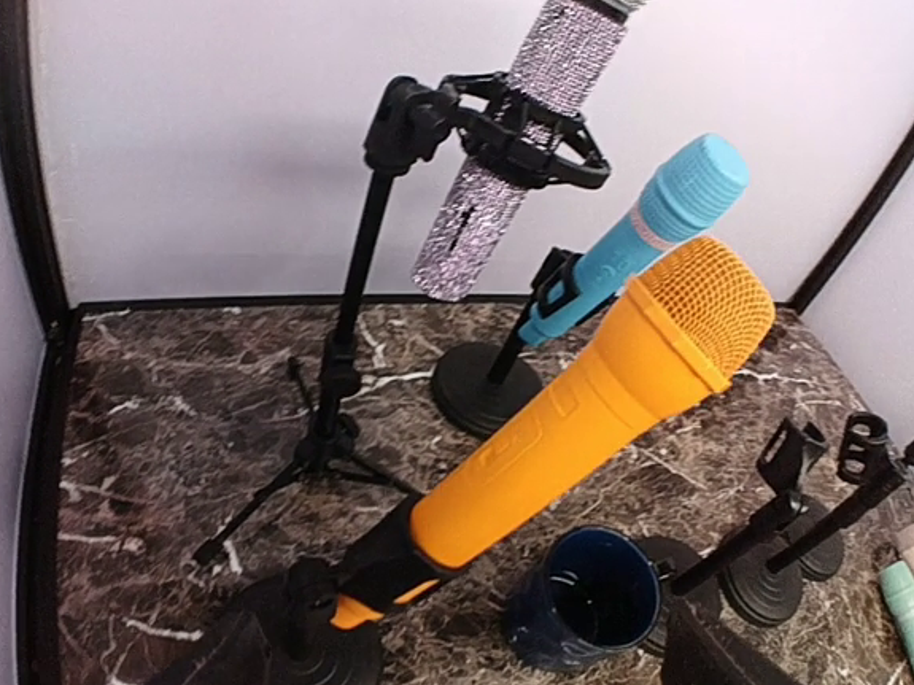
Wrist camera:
Quick one: is the navy mug leftward of the tool tip?
no

How far forward is the navy mug, measured from the fingertips along where the gripper points?
210 millimeters

